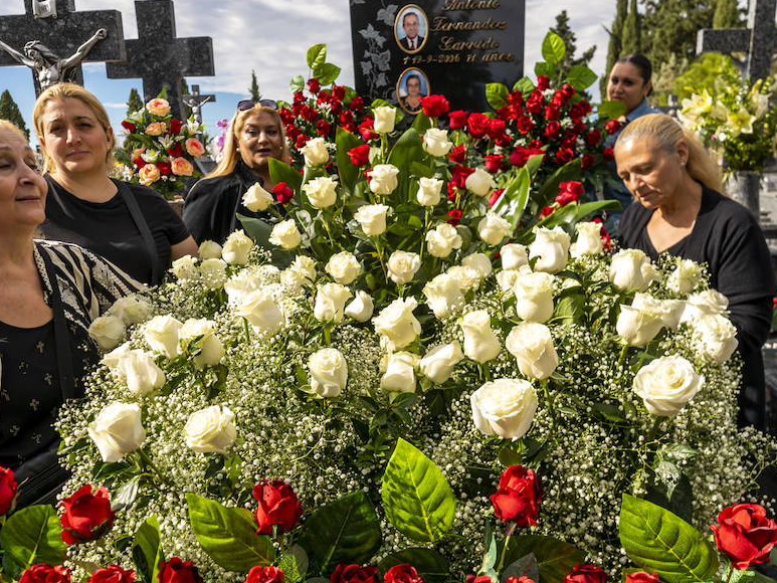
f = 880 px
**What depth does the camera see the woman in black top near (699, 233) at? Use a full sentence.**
The distance from the camera to the woman in black top near (699, 233) is 2.19 meters.

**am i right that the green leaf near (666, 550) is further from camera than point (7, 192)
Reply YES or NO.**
NO

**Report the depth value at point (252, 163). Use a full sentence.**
The range from the camera to point (252, 163) is 2.72 meters.

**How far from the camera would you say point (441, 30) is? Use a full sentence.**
The image puts point (441, 30) at a depth of 2.99 meters.

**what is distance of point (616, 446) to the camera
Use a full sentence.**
In camera coordinates, point (616, 446) has a depth of 1.17 meters.

